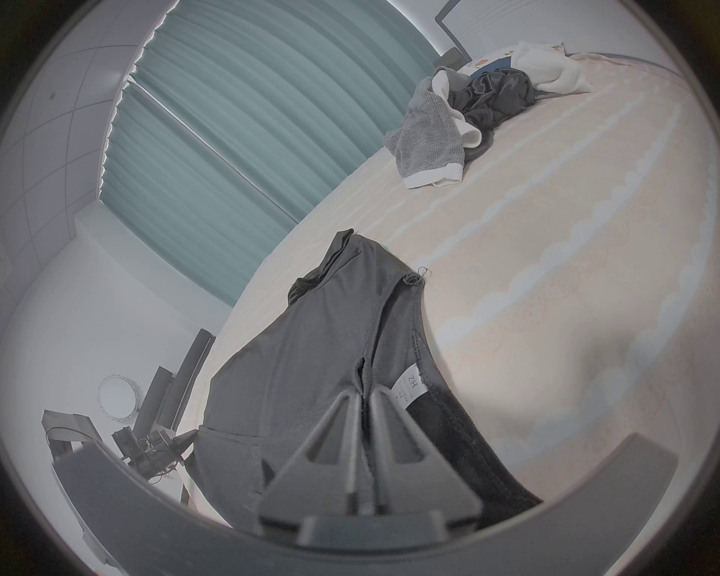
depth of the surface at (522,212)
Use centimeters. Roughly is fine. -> Estimated at 13 centimeters.
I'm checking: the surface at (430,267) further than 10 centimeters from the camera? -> Yep.
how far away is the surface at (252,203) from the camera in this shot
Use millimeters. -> Maybe 1499 millimeters.
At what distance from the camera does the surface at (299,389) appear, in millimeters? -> I'd say 176 millimeters.
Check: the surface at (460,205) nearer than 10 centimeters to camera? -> Nope.
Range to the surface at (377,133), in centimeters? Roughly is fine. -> I'd say 117 centimeters.
